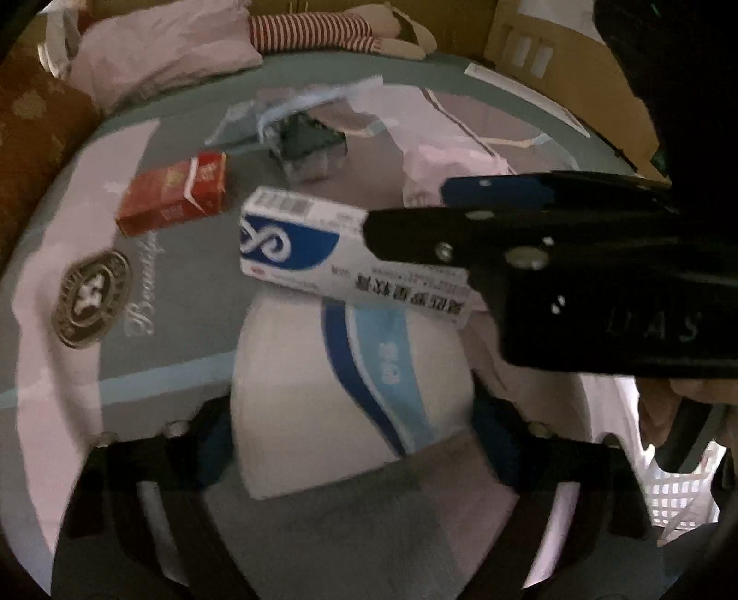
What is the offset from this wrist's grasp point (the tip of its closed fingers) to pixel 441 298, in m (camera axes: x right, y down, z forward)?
(0.043, -0.034, 0.011)

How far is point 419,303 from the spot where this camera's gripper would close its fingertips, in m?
0.05

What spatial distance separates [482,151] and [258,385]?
1.148 feet

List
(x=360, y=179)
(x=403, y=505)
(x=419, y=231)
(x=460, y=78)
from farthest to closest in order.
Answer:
(x=460, y=78) > (x=360, y=179) > (x=403, y=505) > (x=419, y=231)

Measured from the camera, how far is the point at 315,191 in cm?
20.7

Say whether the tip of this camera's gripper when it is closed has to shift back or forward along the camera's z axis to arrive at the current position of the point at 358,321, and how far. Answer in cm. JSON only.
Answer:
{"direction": "back", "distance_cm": 2.0}

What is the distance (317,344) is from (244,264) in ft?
0.27

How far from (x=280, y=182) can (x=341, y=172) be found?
0.172 feet

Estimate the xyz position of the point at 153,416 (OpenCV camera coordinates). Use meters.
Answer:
(-0.105, 0.061, 0.107)

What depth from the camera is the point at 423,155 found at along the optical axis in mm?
163

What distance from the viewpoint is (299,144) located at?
0.17m

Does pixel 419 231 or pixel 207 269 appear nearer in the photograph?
pixel 419 231

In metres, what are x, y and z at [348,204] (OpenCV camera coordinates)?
(-0.007, -0.069, 0.203)

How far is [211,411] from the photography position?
7.9cm

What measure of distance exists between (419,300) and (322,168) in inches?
5.11

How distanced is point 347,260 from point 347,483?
106 millimetres

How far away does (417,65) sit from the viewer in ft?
1.96

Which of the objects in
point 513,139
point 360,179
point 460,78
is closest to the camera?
point 360,179

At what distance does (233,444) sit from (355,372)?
0.163 feet

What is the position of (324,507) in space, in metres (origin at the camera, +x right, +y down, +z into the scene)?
(-0.015, 0.093, 0.100)

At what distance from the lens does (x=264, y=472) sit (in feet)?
0.24

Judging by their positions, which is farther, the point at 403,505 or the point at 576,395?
the point at 576,395

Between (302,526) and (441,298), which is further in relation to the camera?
(441,298)

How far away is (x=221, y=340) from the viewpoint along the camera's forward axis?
0.14m

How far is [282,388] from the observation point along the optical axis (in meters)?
0.09

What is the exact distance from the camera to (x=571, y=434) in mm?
125

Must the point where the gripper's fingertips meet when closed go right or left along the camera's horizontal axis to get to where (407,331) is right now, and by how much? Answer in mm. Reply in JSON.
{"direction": "right", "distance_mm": 19}
